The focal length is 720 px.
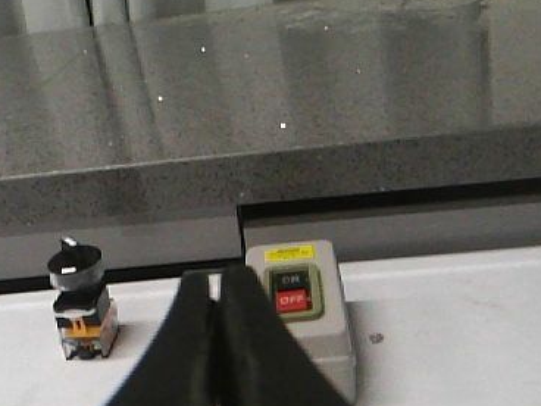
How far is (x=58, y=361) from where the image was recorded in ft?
1.559

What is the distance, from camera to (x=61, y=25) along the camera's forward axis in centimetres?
108.2

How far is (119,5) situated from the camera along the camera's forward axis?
42.30 inches

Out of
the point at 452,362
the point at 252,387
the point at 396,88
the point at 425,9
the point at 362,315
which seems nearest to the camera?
the point at 252,387

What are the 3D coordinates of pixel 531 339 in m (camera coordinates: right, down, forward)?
(0.151, 0.078, 0.449)

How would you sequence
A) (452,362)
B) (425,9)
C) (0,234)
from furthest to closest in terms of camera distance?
1. (425,9)
2. (0,234)
3. (452,362)

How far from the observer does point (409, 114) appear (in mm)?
543

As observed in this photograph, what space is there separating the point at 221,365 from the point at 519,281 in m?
0.449

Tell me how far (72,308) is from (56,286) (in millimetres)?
17

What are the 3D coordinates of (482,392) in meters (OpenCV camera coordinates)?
(0.113, 0.100, 0.414)

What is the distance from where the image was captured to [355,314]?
19.28 inches

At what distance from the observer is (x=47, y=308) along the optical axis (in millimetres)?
533

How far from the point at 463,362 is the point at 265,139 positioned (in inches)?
7.85

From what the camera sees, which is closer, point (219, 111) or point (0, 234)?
point (0, 234)

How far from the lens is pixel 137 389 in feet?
0.264

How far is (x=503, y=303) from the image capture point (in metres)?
0.484

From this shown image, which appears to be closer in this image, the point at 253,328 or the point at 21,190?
the point at 253,328

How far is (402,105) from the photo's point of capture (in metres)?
0.567

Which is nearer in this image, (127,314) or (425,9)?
(127,314)

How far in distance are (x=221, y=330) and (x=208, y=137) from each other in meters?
0.460

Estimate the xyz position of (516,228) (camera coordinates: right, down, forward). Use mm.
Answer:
(176, 17, 544)

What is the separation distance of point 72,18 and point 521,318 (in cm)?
83.4

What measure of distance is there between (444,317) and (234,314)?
400 mm
